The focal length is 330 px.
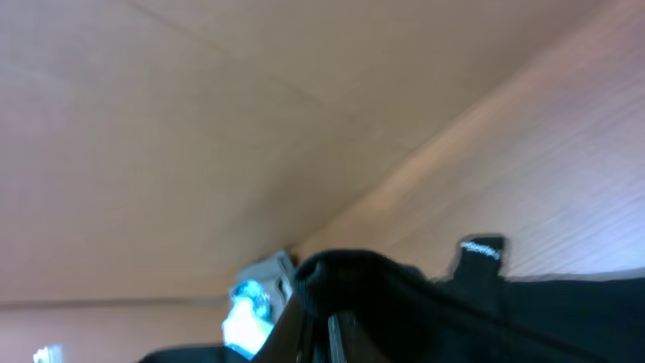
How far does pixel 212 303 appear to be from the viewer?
1199 mm

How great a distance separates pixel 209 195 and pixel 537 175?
0.599 m

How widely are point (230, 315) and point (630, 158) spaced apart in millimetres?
914

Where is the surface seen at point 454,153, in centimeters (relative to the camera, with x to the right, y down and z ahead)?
(26.4, -5.2, 64.1)

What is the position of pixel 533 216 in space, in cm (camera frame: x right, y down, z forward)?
(32.9, 5.6, 49.9)

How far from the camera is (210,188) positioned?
66.2cm

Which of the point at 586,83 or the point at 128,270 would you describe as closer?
the point at 586,83

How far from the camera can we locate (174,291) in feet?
3.388

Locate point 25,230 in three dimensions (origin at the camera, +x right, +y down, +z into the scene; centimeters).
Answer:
(-57.5, 9.8, 63.4)

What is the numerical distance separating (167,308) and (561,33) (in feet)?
4.172

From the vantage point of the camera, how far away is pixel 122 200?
2.068ft

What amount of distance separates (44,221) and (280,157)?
471 mm

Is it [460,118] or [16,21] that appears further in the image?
[460,118]

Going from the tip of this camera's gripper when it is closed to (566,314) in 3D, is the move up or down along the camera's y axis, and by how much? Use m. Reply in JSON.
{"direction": "down", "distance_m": 0.137}

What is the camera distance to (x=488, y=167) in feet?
1.902

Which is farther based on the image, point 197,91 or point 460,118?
point 460,118

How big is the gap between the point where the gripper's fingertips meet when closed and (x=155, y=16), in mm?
432

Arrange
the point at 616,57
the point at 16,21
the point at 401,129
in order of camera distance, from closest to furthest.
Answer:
the point at 16,21 → the point at 616,57 → the point at 401,129

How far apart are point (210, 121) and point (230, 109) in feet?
0.133

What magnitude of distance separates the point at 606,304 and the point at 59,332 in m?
1.205

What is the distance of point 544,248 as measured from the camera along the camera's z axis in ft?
1.555

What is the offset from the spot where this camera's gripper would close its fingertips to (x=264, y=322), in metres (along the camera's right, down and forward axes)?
(-0.137, 0.320, 0.719)

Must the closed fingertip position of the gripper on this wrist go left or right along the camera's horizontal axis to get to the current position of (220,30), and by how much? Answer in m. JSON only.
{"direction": "left", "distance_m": 0.131}

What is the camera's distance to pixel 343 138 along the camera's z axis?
639mm

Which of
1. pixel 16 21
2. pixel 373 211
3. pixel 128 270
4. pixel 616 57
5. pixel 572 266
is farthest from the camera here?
pixel 128 270

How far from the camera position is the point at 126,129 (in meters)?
0.507

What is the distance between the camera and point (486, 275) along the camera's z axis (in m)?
0.507
